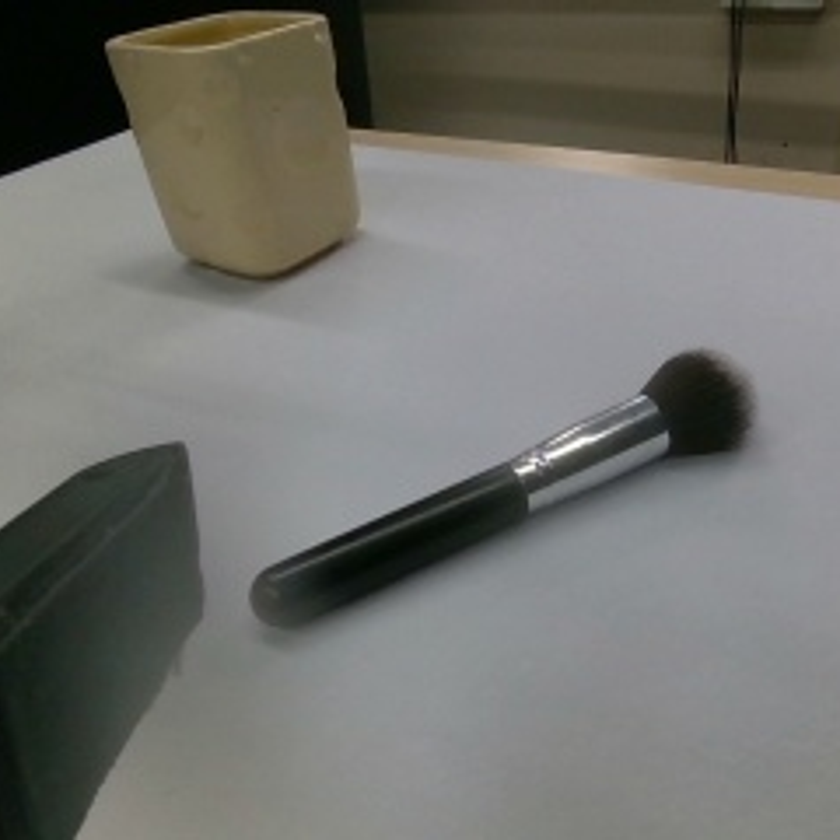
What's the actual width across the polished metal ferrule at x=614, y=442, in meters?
0.018m
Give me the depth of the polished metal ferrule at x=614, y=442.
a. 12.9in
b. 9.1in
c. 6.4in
b
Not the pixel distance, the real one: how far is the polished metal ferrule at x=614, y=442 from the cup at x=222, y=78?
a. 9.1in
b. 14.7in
a
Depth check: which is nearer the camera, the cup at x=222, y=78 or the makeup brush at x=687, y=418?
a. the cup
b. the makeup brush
b
